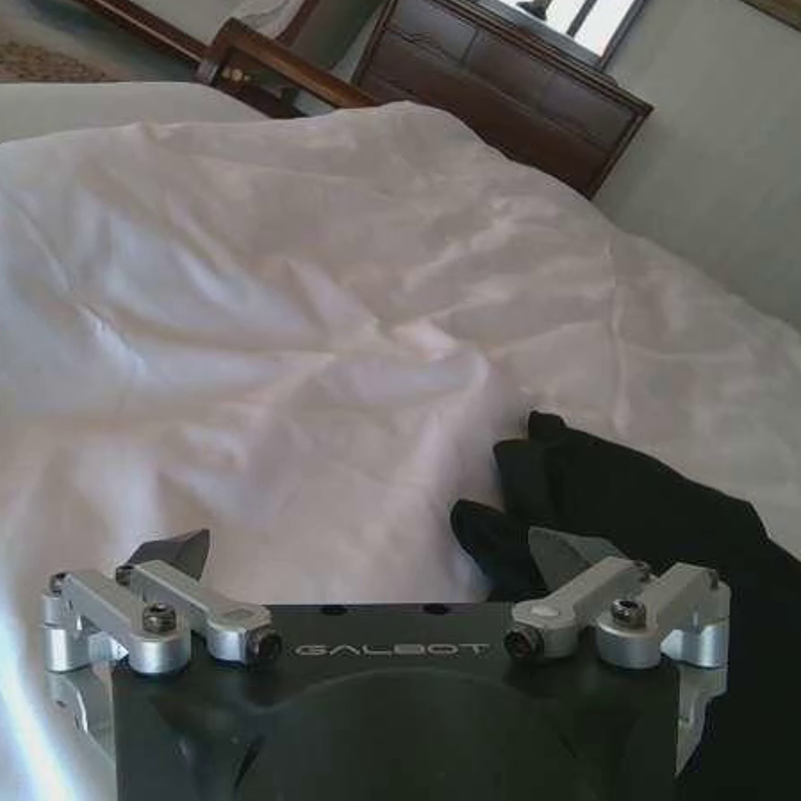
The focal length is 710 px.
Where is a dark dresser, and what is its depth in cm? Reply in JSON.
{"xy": [443, 52], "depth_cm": 284.6}
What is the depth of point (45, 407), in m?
0.31
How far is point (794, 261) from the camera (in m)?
3.15
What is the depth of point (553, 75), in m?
2.75
